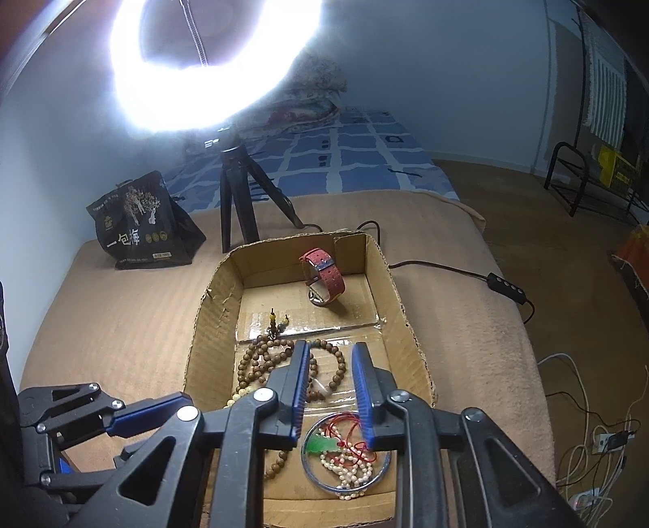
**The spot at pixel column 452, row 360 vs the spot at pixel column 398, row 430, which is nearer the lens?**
the spot at pixel column 398, row 430

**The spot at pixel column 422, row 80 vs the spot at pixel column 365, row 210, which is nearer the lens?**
the spot at pixel column 365, row 210

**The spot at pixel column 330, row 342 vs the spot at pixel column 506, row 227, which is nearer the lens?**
the spot at pixel column 330, row 342

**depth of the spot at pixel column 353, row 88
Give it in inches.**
approx. 44.3 in

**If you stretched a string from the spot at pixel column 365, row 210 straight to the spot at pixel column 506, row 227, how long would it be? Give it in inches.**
approx. 34.7 in

